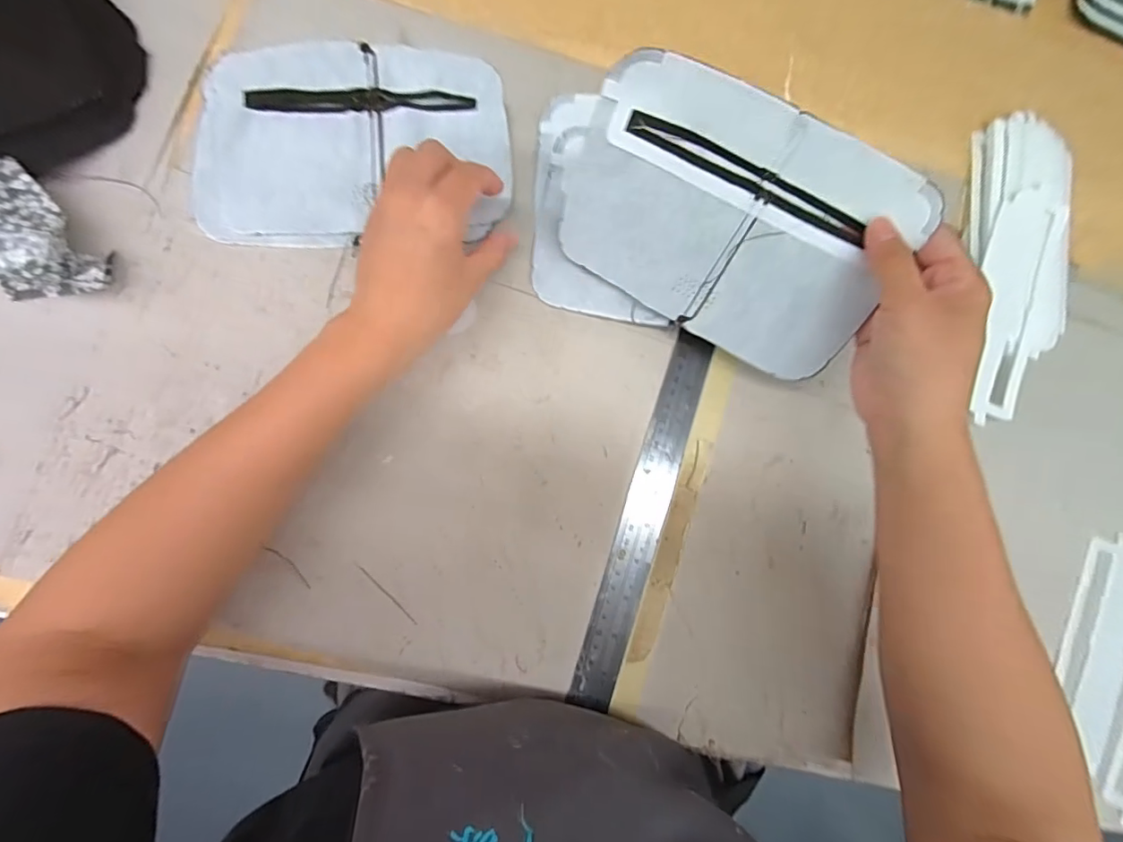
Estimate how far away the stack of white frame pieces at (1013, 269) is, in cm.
39.0
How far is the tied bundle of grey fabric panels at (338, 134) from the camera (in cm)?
34.9
